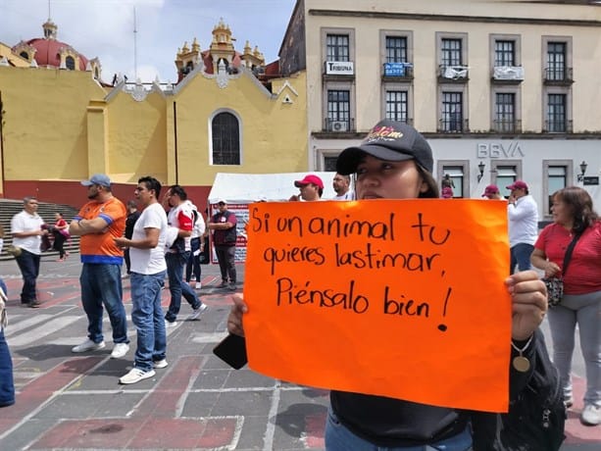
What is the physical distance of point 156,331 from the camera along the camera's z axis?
4611 millimetres

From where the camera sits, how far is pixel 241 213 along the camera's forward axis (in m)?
14.5

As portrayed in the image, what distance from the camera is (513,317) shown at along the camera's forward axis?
4.14 ft

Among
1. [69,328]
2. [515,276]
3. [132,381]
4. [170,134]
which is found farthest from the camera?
[170,134]

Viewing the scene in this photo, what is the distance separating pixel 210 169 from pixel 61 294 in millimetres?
18985

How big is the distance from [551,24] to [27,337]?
114 ft

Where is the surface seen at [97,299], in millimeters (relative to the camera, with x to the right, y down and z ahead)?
(-2246, 819, 5003)

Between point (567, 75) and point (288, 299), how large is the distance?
35404mm

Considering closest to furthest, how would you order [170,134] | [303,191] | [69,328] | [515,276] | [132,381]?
[515,276]
[132,381]
[303,191]
[69,328]
[170,134]

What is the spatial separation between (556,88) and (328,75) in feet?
50.6

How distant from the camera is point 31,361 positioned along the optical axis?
493 centimetres

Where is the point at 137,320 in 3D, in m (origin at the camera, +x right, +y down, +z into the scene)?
(-1.53, 0.89, 4.25)

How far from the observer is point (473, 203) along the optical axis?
1.29 m

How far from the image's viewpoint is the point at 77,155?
2744 centimetres

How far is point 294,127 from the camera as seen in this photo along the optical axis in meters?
28.1

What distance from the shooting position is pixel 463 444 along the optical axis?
1.38 m

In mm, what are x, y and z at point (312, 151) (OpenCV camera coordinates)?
(738, -4632, 28265)

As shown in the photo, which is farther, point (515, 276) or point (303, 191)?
point (303, 191)

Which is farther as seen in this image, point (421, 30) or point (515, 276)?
point (421, 30)

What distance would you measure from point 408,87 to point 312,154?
7537mm

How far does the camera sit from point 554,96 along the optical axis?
99.3 feet

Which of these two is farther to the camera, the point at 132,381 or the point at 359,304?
the point at 132,381

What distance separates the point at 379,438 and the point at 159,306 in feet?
11.8
